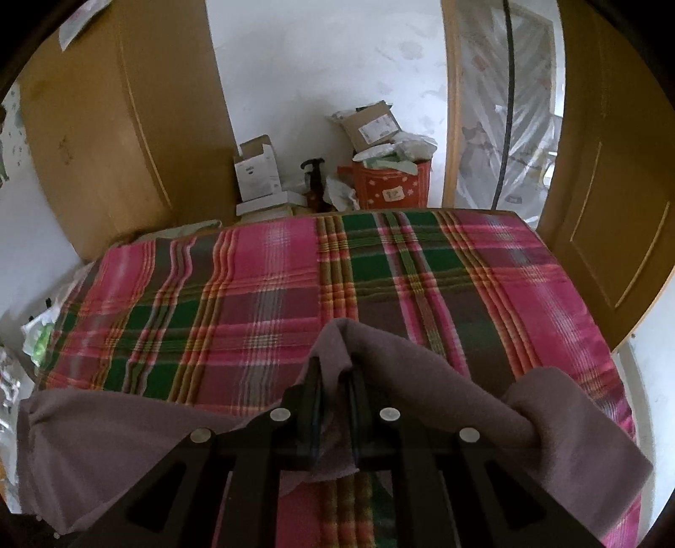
Please determine whether the surface at [352, 476] is closer to the camera than the plaid blanket at pixel [262, 304].
[A] No
[B] Yes
B
So how far is the plaid blanket at pixel [262, 304] from the surface at [250, 267]?
[A] 0.055 meters
[B] 0.027 meters
A
Let me know the depth of the surface at [225, 234].
[A] 0.290 meters
[B] 0.625 meters
A
Please determine how far apart the surface at [331, 127] and the surface at [212, 244] are.
[A] 0.904 meters
[B] 0.454 meters
[C] 0.228 meters
A
So how far away from us is the surface at [212, 244] in this picture?
[A] 0.465 meters
[B] 0.281 meters
B
Find the depth of the surface at [163, 427].
[A] 0.215 meters
[B] 0.136 meters
B
